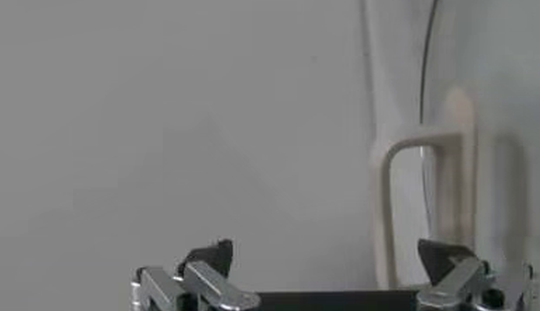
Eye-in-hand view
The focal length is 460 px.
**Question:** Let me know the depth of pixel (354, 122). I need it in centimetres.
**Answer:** From the lens, pixel (354, 122) is about 58.6 cm away.

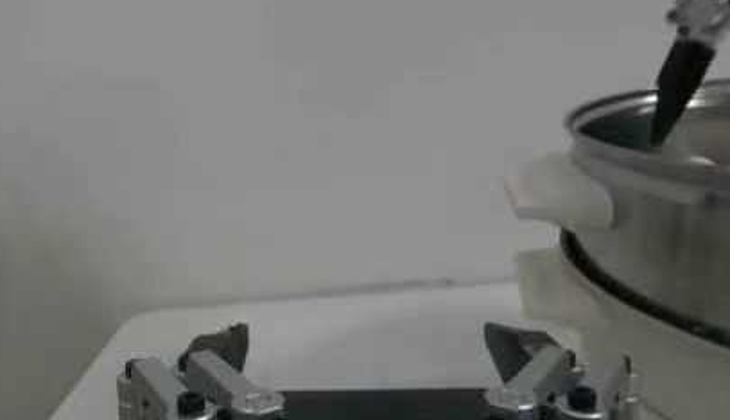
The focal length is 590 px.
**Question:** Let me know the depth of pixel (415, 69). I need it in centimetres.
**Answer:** From the lens, pixel (415, 69) is about 58.6 cm away.

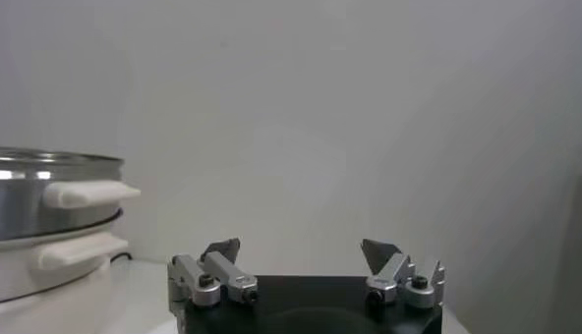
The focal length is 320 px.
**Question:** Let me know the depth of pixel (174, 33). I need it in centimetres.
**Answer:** From the lens, pixel (174, 33) is about 65.6 cm away.

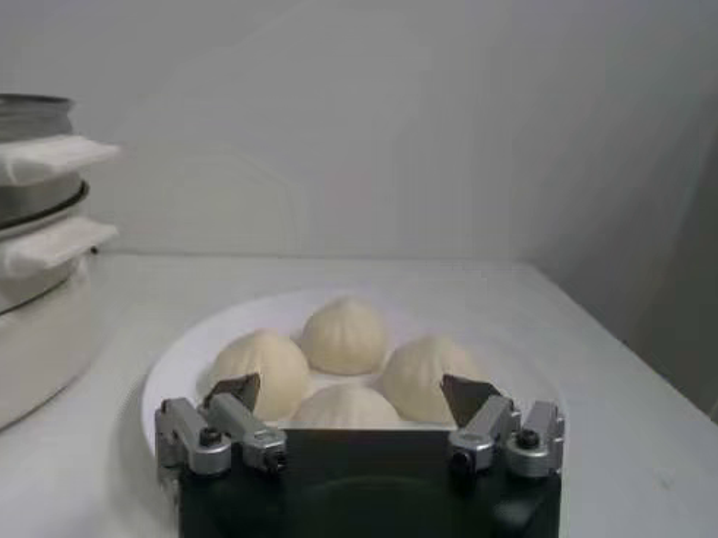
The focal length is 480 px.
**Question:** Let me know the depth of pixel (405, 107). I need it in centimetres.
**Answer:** From the lens, pixel (405, 107) is about 61.1 cm away.

